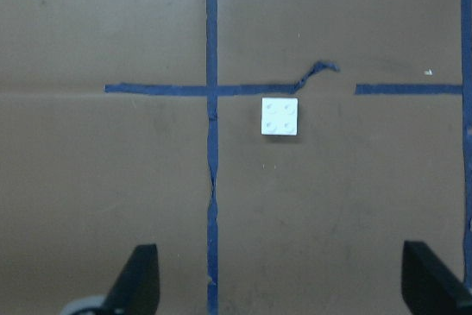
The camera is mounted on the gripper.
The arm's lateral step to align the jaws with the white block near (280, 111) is 15 mm to the right.
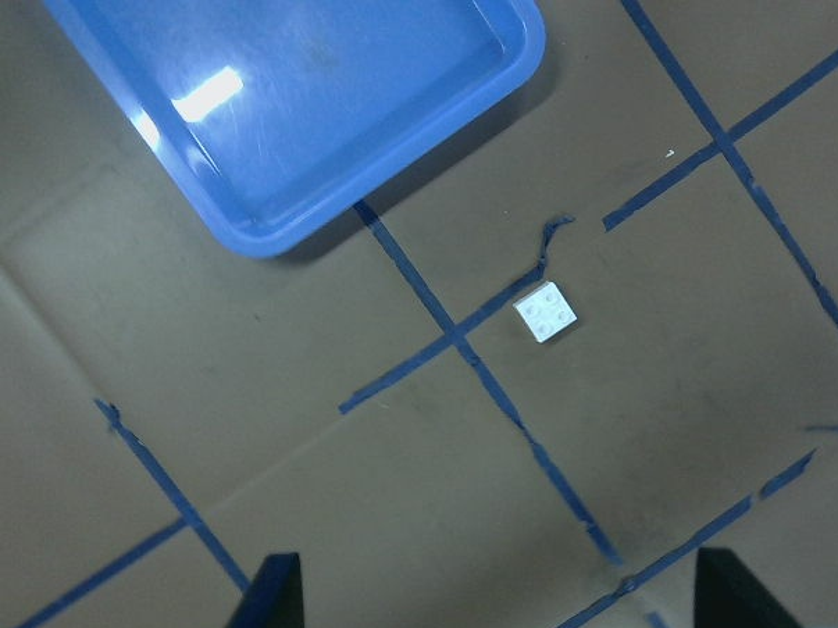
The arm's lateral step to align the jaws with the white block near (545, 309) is 56 mm to the right.
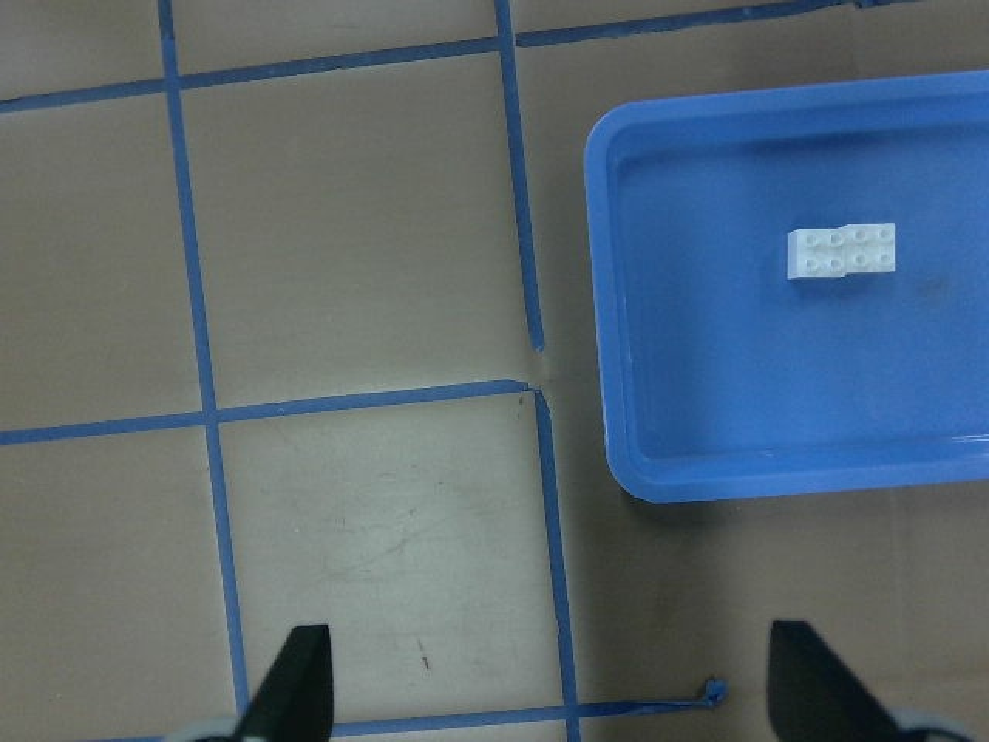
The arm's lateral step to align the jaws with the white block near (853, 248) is 220 mm to the right.
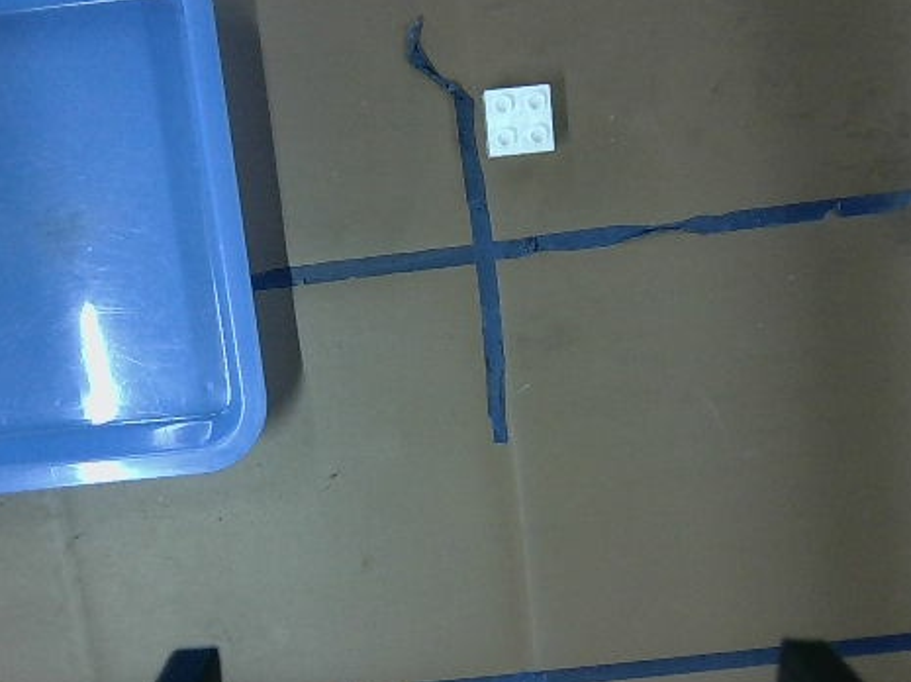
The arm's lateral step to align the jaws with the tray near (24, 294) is 224 mm to the left.
